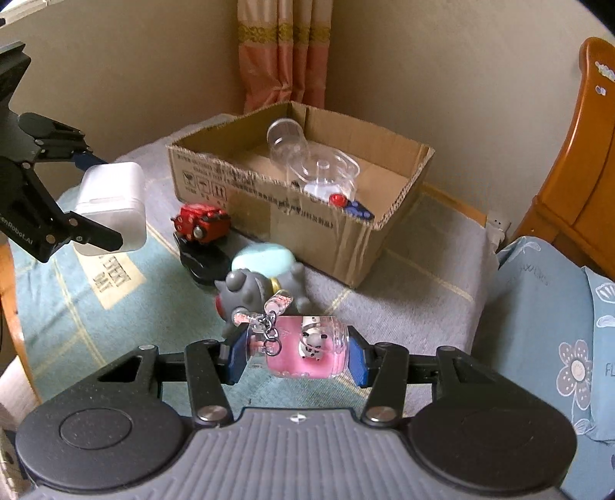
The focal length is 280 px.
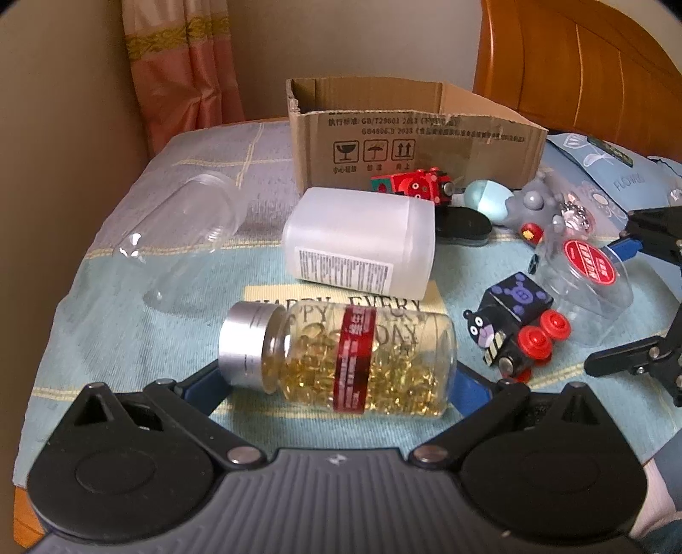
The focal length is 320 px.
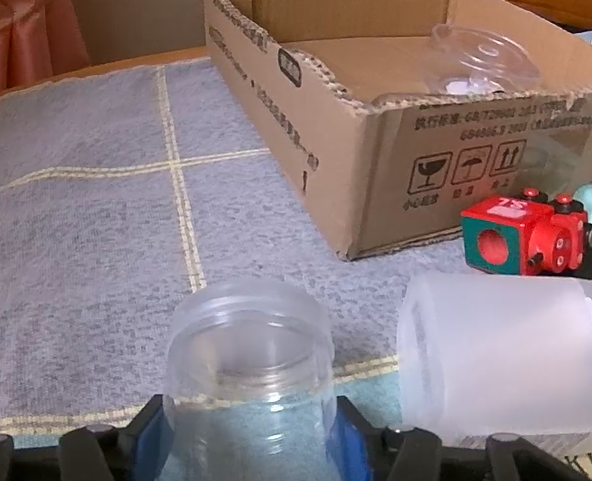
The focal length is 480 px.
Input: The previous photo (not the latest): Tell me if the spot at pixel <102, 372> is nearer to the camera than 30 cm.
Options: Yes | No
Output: Yes
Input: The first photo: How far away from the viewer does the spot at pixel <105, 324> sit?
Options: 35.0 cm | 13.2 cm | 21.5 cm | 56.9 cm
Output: 21.5 cm
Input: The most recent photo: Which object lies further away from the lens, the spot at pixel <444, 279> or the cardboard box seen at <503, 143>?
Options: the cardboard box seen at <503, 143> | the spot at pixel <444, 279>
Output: the cardboard box seen at <503, 143>
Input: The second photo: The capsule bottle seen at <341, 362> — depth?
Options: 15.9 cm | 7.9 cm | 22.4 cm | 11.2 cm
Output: 11.2 cm
